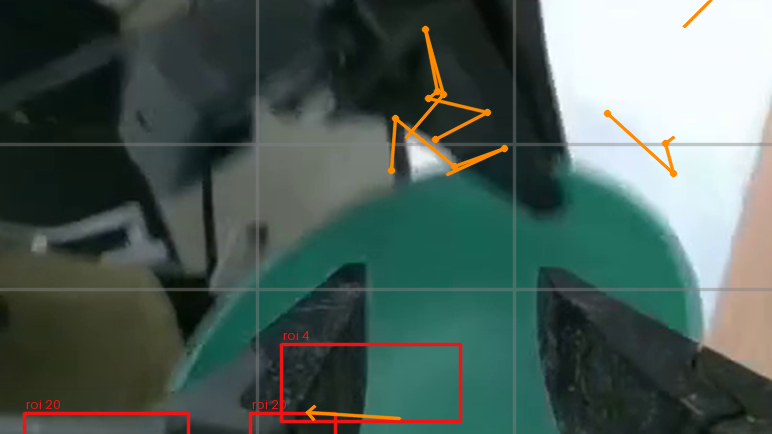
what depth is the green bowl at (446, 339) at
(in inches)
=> 9.2 inches
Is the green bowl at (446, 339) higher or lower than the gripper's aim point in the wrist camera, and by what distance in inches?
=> down: 3.1 inches
